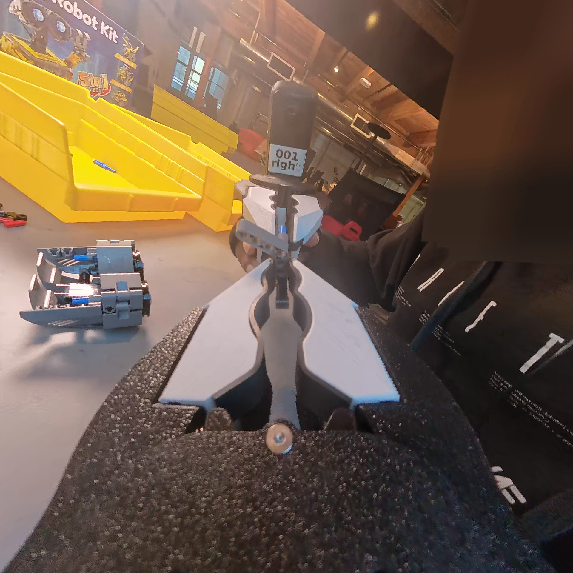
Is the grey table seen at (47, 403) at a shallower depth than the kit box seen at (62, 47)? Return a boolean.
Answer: true
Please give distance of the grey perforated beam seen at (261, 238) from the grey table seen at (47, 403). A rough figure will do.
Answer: about 15 centimeters
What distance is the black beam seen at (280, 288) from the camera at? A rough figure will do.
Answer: about 14 centimeters
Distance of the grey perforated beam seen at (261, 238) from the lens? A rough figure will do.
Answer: about 12 centimeters
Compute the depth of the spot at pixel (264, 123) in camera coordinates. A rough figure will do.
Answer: about 476 centimeters
